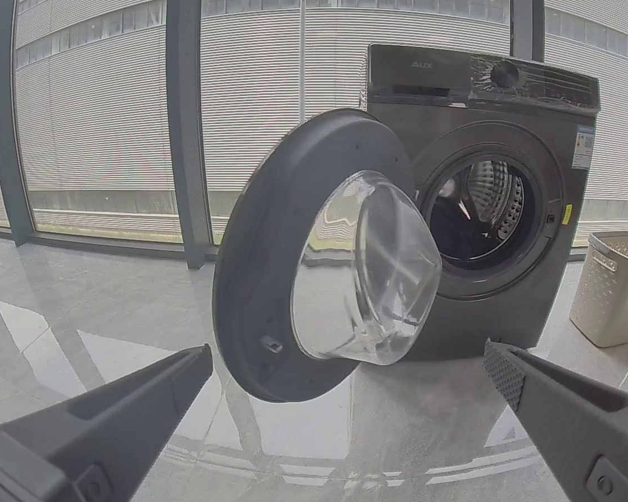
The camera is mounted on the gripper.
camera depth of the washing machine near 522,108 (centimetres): 48
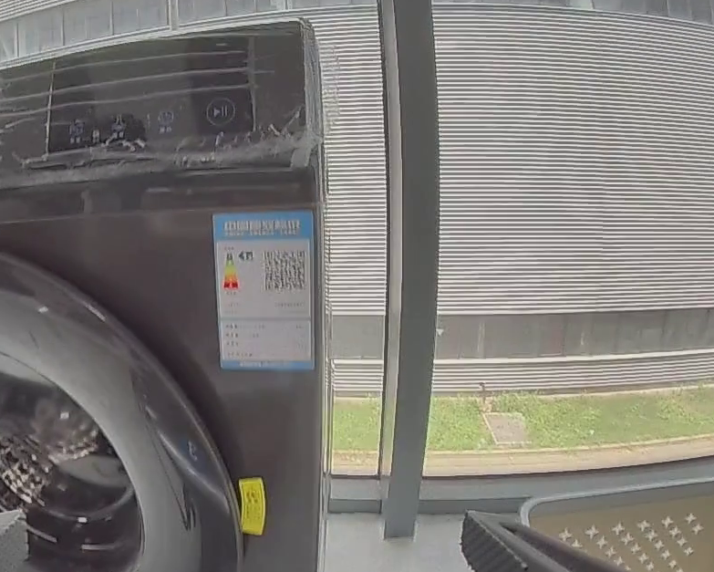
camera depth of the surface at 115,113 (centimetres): 28
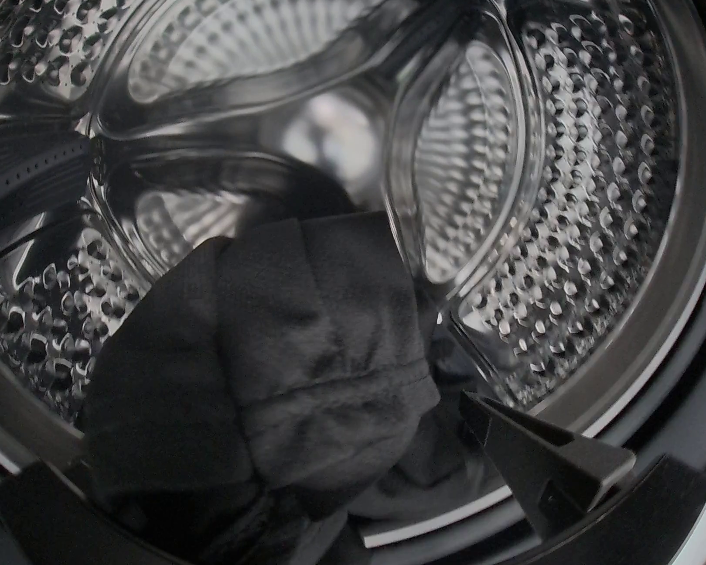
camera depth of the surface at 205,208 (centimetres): 18
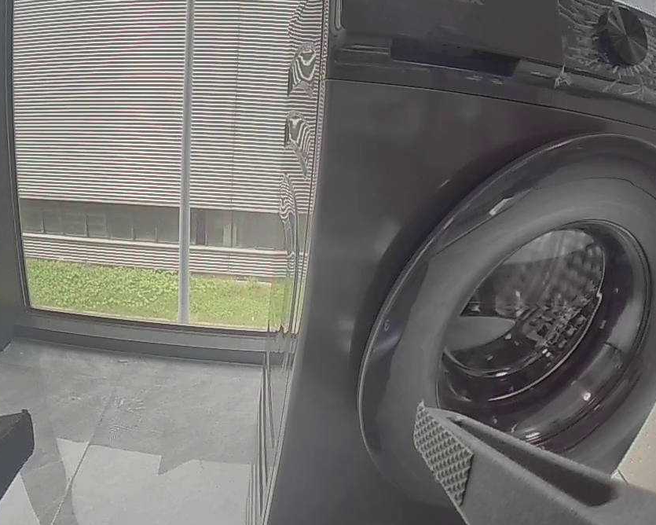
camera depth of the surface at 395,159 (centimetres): 35
